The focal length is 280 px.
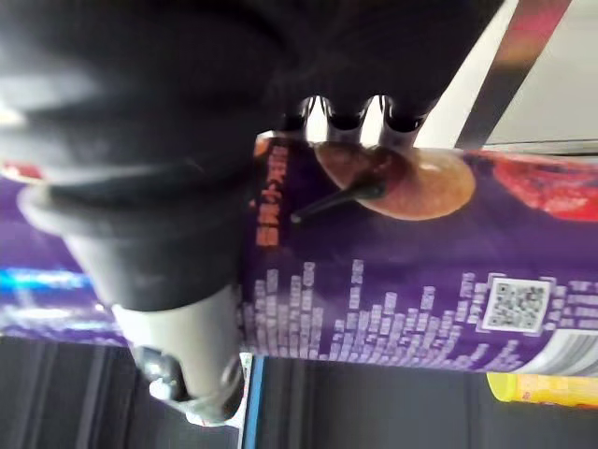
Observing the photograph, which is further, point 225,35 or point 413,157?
point 413,157

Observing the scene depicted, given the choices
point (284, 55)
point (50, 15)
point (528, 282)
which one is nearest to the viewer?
point (50, 15)

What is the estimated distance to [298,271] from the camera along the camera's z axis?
0.256 feet

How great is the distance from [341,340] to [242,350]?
0.105 ft

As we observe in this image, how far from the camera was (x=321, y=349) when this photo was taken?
84 millimetres

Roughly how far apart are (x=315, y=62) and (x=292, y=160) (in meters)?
0.029

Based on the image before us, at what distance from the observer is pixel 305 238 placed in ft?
0.255

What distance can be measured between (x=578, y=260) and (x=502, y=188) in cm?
2.7

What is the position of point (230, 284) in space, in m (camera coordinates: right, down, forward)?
(-0.015, 0.012, 0.071)

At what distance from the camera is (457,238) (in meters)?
0.078

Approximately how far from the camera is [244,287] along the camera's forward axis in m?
0.080

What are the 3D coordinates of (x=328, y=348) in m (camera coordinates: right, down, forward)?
(0.011, 0.033, 0.084)

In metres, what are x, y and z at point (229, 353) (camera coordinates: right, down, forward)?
(-0.017, 0.032, 0.077)

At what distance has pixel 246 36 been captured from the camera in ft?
0.140

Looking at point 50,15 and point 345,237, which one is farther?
point 345,237

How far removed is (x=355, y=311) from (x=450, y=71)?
66 millimetres

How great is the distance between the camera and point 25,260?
7.7 centimetres

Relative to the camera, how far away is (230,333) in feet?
0.247

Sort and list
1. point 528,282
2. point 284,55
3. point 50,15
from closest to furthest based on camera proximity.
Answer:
1. point 50,15
2. point 284,55
3. point 528,282

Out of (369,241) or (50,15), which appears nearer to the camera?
(50,15)

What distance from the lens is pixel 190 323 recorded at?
64mm

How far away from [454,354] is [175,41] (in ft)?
0.321
